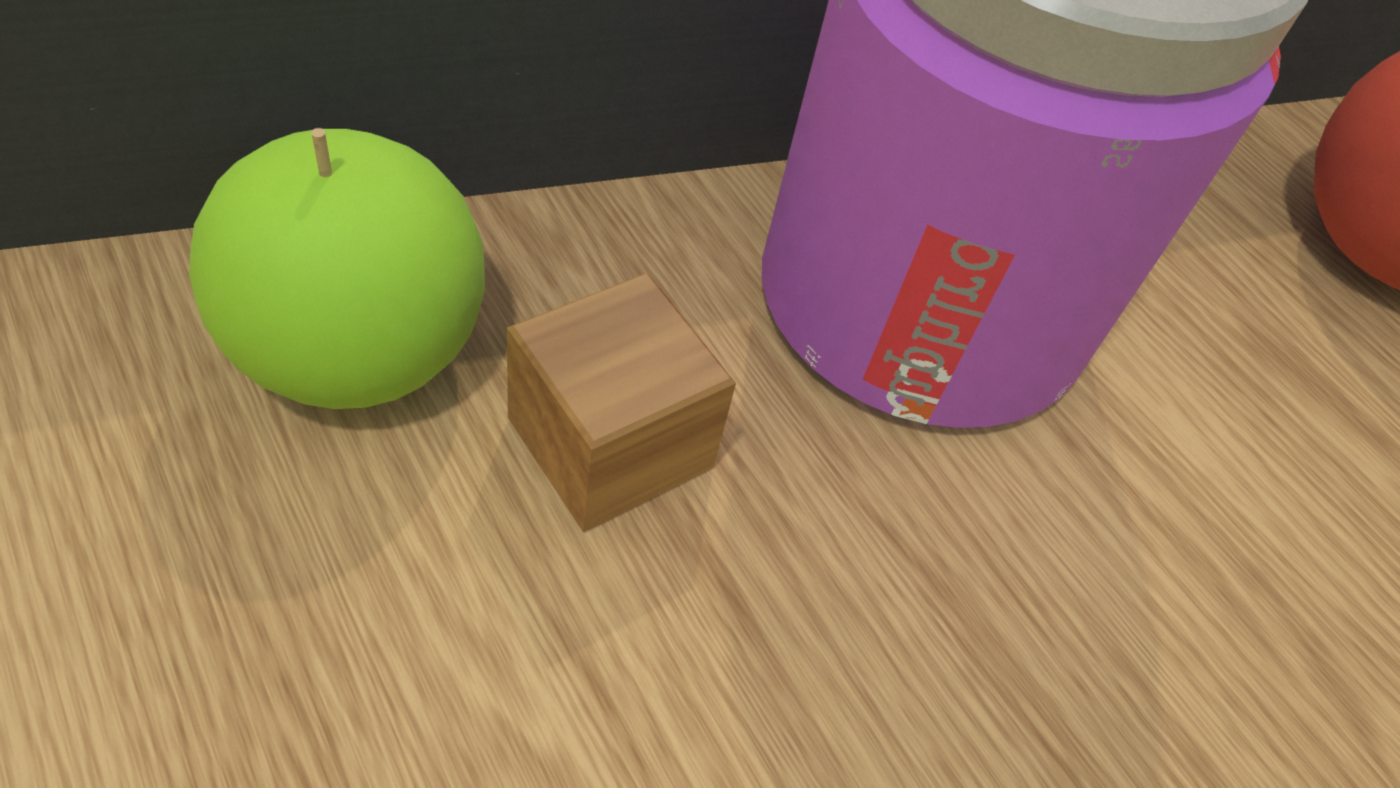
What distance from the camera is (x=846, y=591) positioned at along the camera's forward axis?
0.238m

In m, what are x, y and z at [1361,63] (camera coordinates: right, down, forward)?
(0.223, -0.111, 0.368)

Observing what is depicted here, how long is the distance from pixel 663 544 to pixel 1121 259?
11.2cm

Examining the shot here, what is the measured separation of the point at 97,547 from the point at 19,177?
0.298 ft

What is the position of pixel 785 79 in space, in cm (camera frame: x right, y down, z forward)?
(2.3, -8.5, 29.5)

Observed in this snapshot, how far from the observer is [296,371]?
0.712ft

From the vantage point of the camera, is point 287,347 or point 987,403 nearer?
point 287,347

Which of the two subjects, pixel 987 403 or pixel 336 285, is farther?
pixel 987 403

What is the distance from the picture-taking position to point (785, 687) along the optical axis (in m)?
0.223

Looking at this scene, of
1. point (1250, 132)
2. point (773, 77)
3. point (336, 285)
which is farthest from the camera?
point (1250, 132)

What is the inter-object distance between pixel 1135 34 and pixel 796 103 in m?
0.134

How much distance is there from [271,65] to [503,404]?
92 mm

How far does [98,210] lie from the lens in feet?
0.858

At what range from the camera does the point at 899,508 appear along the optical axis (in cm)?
25.3

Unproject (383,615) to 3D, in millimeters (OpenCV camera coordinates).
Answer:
(-64, 45, 221)

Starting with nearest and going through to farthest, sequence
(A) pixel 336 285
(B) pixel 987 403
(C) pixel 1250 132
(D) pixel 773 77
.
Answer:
(A) pixel 336 285
(B) pixel 987 403
(D) pixel 773 77
(C) pixel 1250 132

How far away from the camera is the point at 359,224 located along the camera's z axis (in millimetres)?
211

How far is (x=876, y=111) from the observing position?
8.26 inches

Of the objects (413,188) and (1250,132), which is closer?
(413,188)

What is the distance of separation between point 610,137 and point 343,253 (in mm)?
104

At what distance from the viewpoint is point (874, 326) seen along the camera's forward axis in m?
0.243

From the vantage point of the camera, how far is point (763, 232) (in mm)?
301

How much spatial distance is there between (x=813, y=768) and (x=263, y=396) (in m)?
0.145
